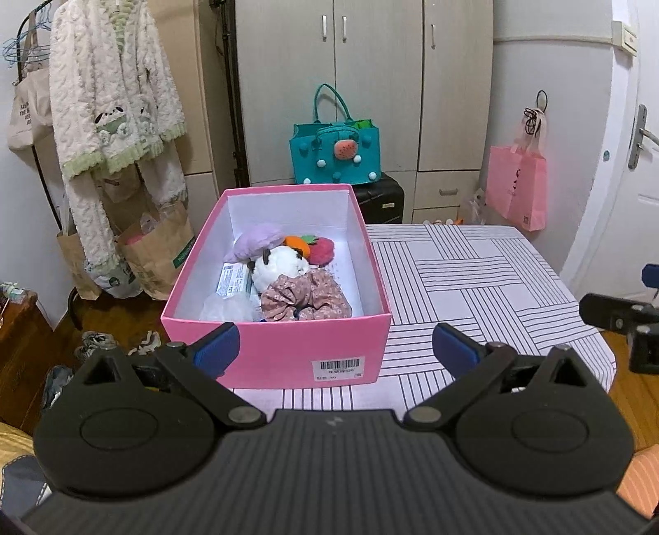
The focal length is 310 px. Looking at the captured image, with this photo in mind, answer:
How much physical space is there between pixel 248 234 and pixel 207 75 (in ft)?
3.32

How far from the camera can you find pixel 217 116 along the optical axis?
1.16 metres

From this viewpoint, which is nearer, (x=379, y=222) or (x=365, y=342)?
(x=365, y=342)

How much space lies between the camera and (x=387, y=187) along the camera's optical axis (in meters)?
1.06

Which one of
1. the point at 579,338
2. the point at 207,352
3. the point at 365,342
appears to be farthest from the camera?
the point at 579,338

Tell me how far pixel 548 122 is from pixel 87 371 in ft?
3.96

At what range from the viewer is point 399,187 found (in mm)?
1072

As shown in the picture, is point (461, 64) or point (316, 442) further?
point (461, 64)

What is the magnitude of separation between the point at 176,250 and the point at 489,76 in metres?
1.48

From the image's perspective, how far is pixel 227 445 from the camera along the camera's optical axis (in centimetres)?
4.7

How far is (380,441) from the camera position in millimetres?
50

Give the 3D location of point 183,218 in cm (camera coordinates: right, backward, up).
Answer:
(-60.5, -113.9, 14.4)

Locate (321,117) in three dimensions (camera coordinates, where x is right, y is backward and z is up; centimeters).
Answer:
(-3.9, -106.0, 50.5)

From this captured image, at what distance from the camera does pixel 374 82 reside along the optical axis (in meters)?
1.01

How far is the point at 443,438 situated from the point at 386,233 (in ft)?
1.70

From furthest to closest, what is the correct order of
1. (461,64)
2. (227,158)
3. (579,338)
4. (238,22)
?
(227,158) > (461,64) > (238,22) > (579,338)

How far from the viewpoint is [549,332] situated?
0.34 m

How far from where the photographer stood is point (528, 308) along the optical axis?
15.27 inches

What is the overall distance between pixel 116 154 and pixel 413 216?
1.23 m

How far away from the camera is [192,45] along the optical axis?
89.2cm

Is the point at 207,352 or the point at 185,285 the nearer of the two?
the point at 207,352

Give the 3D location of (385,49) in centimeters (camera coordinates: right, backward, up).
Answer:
(19.8, -94.5, 76.0)

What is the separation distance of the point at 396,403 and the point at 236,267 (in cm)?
28.4
